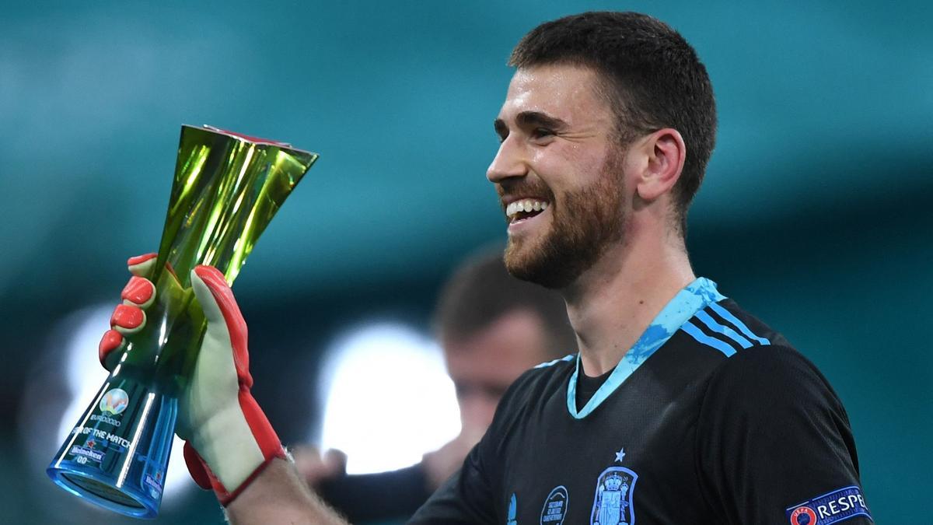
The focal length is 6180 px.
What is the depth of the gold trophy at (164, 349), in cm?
489.9
